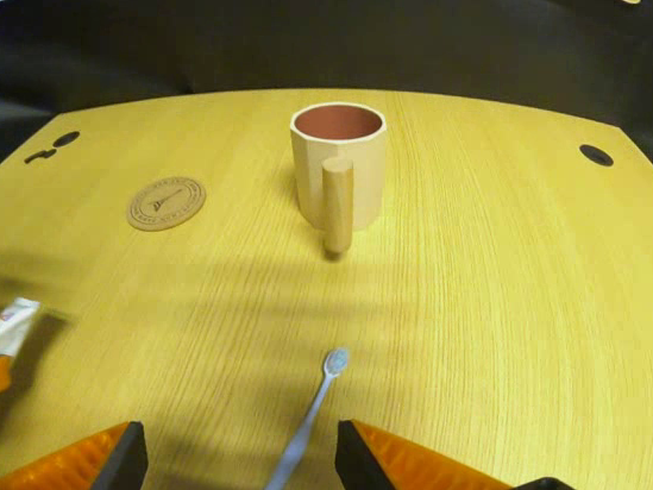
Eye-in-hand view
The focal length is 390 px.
The toothbrush at 287,464: less than 13 inches from camera? Format: JSON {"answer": true}
What is the distance between the camera and the point at 516,200? Measure in inches. Roughly is fine. Format: JSON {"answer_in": 14}
How far into the scene is the point at 534,194, counting from the camera? Measure in inches. Roughly is fine. Format: JSON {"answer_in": 14}
In this image, is the counter at 542,326 over 5.4 inches away from the camera? Format: JSON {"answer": true}
If you measured from the camera, would the point at 482,62 or the point at 470,451 be closer? Format: JSON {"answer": "point at 470,451"}
which is deeper the point at 183,328 or the point at 208,467
Format: JSON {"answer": "point at 183,328"}
What distance is the point at 155,104 from the camera at? Measure in inches. Roughly is fine. Format: JSON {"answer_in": 23}
